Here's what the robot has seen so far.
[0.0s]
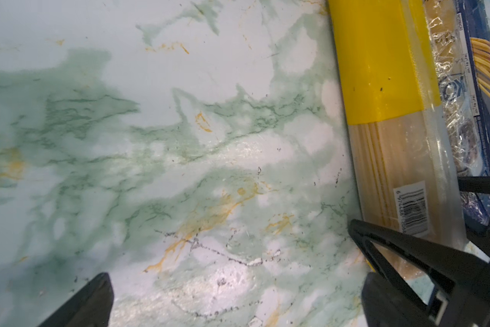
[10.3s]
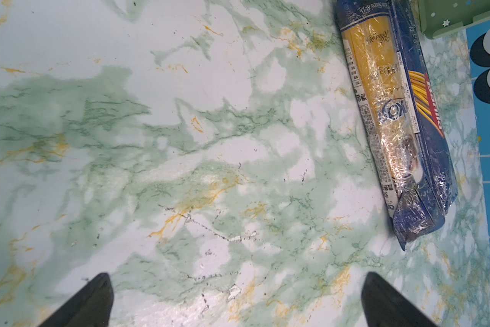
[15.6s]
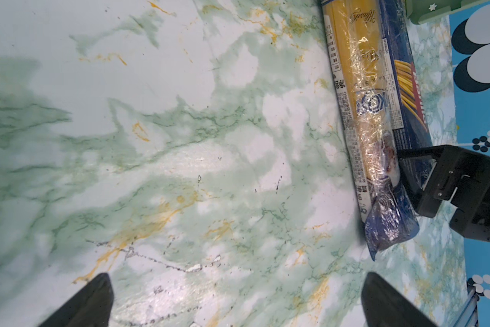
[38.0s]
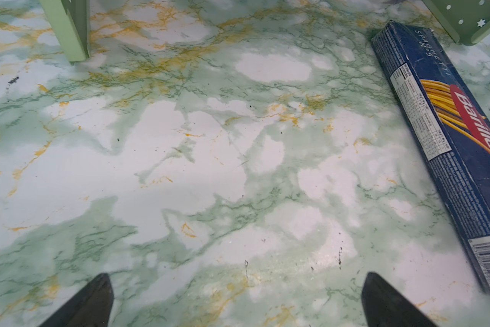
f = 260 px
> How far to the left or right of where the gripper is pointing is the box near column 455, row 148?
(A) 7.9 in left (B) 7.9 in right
B
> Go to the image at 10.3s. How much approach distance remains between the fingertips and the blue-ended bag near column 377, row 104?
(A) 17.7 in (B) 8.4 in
B
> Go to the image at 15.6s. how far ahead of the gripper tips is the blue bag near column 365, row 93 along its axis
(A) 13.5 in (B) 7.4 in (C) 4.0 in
B
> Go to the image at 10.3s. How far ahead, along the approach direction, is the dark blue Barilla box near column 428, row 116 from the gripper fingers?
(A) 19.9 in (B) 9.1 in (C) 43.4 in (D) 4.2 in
B
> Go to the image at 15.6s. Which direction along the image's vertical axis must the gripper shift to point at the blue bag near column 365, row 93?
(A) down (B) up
B
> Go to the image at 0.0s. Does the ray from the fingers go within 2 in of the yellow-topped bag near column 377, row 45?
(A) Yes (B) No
B
